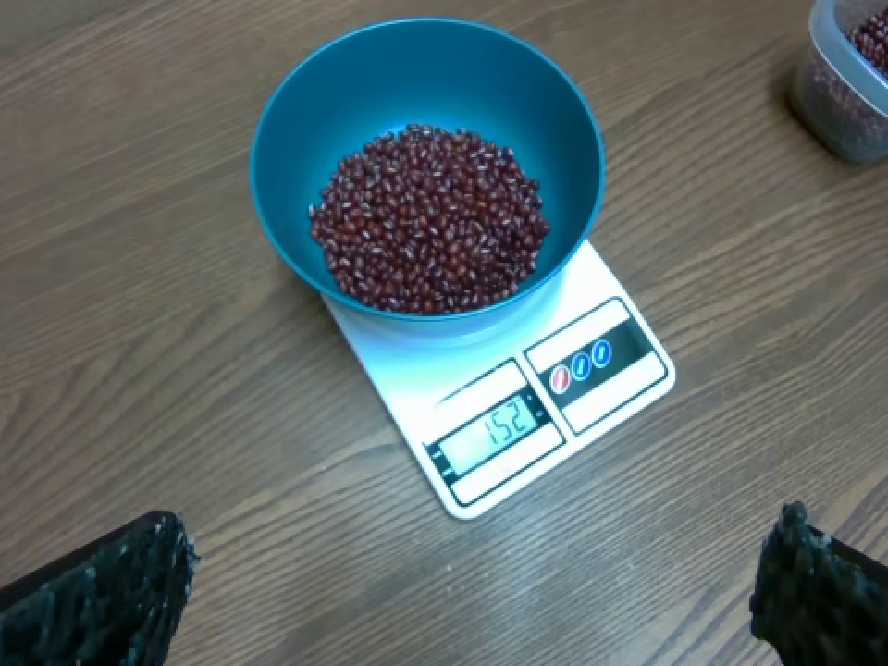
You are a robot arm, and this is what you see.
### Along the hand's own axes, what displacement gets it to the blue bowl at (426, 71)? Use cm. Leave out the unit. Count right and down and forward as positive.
-3.2, -5.7, 29.3

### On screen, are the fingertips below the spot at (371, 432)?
yes

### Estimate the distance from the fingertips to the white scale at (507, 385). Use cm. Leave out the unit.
23.9

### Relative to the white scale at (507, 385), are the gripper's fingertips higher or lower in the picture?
lower

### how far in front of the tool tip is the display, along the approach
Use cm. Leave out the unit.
20.5

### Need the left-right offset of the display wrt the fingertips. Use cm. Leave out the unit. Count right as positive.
1.3

